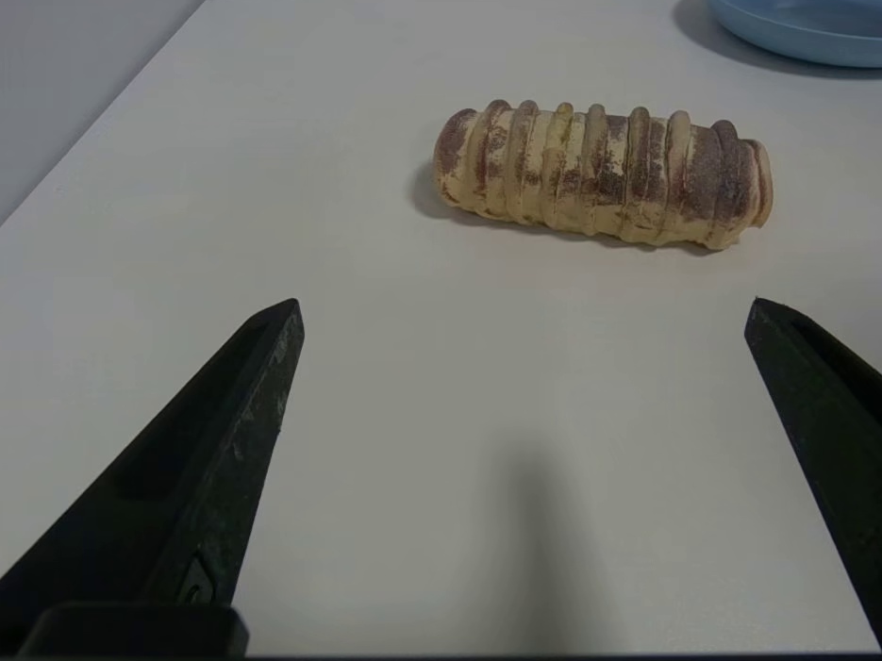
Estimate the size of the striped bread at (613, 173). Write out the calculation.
Physical size ≈ 14.3 cm
Endpoints: (433, 159), (773, 187)
Size in pixels = √((773 − 433)² + (187 − 159)²) = 341 px
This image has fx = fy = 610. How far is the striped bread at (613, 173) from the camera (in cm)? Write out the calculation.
Depth = focal length × physical size / size in pixels = 610 × 14.3 / 341 = 25.6 cm
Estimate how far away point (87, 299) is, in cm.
25.7
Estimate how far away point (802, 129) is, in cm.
32.9
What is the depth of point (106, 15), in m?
0.384
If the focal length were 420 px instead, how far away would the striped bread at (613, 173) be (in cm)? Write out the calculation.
Depth = focal length × physical size / size in pixels = 420 × 14.3 / 341 = 17.6 cm
